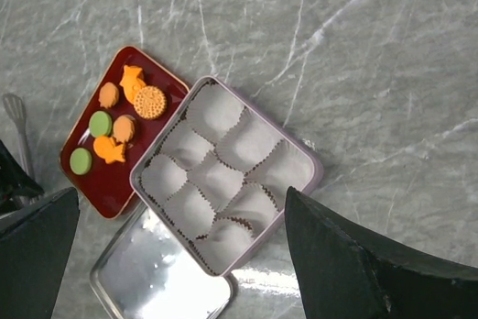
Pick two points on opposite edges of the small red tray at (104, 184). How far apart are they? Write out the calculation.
Real span ≈ 24.1 cm
Edges: (85, 195), (160, 65)
Apparent span = √((160 - 85)² + (195 - 65)²) = 150 px
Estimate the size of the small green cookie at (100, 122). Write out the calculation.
Real span ≈ 3.9 cm
Edges: (100, 111), (100, 135)
Apparent span = 135 - 111 = 24 px
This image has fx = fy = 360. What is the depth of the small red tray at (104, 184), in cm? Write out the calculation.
Distance = focal length · real span / apparent span = 360 · 24.1 / 150 = 57.8 cm
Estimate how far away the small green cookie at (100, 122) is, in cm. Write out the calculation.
Distance = focal length · real span / apparent span = 360 · 3.9 / 24 = 58.5 cm
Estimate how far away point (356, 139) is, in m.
0.403
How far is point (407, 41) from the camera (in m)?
0.386
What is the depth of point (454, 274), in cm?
6.3
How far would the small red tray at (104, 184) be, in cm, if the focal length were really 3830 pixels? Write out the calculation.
Distance = focal length · real span / apparent span = 3830 · 24.1 / 150 = 615.4 cm
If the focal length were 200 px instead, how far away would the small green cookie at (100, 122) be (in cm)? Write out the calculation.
Distance = focal length · real span / apparent span = 200 · 3.9 / 24 = 32.5 cm
